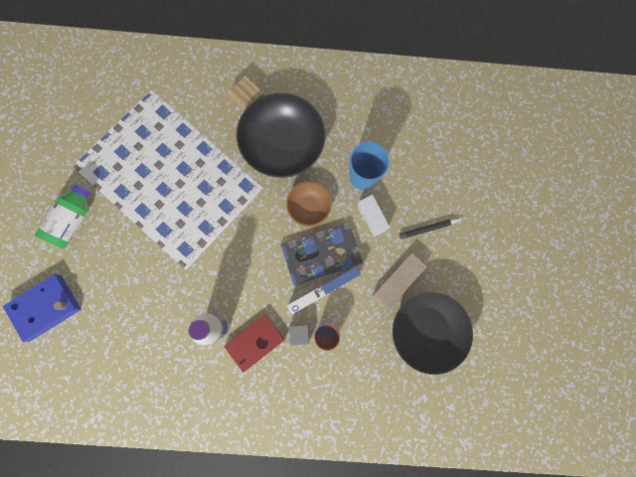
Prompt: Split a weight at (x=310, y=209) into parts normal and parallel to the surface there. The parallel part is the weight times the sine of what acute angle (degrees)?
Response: ~0 degrees.

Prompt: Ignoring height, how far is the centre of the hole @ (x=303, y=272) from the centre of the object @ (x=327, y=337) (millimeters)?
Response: ~121 millimetres.

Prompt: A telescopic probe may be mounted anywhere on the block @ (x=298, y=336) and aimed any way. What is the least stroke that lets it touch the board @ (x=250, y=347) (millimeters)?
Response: ~9 millimetres.

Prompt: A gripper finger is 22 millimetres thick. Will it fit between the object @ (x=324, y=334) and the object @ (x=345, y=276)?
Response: Yes.

